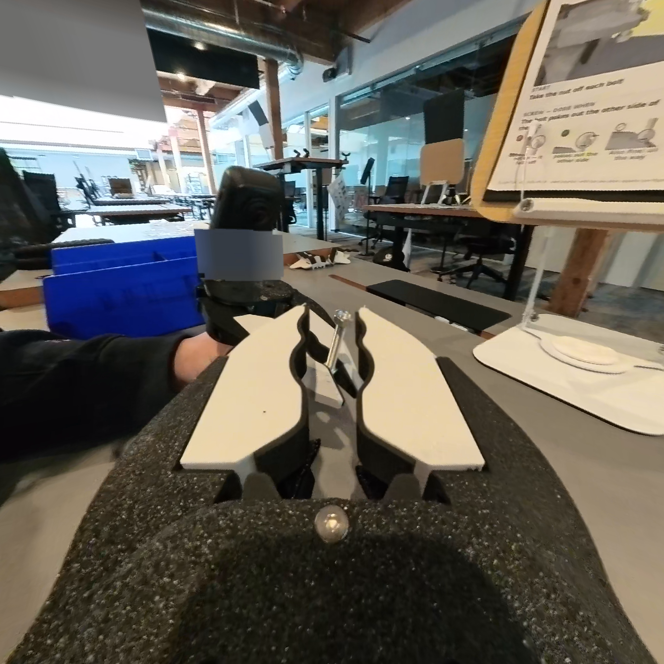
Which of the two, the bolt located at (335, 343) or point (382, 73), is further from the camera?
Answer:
Point (382, 73) is further.
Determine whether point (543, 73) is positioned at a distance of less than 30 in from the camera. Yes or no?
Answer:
Yes
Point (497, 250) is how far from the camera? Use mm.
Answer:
Roughly 2365 mm.
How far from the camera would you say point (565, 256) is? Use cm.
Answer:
The depth is 303.1 cm.
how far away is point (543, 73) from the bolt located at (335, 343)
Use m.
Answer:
Straight line: 0.388 m.
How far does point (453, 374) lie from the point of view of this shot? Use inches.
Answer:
3.4 in from the camera.
